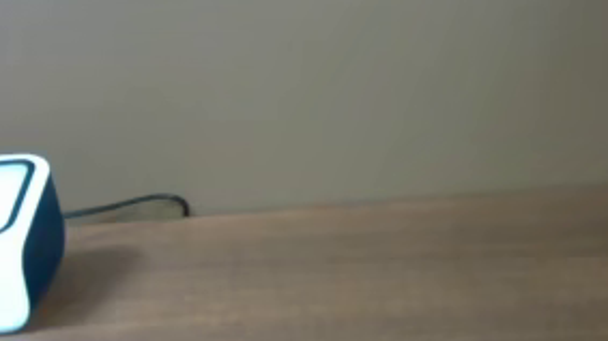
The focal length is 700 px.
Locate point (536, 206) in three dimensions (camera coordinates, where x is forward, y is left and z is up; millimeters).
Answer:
(590, -203, -31)

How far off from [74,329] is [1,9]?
267 mm

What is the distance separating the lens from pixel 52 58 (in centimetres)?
60.0

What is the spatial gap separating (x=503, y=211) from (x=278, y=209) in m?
0.20

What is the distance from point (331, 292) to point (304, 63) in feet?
0.67

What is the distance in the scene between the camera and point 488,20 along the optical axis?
581 mm

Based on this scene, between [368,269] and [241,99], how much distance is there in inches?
7.49

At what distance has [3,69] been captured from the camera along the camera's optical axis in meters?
0.60

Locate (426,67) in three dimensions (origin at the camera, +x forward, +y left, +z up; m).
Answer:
(0.596, -0.106, 0.087)

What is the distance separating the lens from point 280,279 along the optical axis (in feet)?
1.70

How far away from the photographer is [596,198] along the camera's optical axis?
1.959ft

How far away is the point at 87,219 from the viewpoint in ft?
2.13

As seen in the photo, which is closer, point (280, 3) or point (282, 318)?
point (282, 318)

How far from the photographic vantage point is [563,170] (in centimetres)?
62.7

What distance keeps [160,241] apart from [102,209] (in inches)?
3.10

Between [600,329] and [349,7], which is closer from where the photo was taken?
[600,329]

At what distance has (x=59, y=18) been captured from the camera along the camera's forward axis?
587mm

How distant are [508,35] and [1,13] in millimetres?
408

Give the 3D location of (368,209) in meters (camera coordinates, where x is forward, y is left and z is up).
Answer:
(0.622, -0.059, -0.035)

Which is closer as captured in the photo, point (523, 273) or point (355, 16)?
point (523, 273)

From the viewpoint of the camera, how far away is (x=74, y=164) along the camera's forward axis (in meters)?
0.63

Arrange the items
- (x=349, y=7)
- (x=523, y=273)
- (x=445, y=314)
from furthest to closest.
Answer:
1. (x=349, y=7)
2. (x=523, y=273)
3. (x=445, y=314)

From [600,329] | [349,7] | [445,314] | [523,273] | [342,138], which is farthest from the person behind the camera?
[342,138]
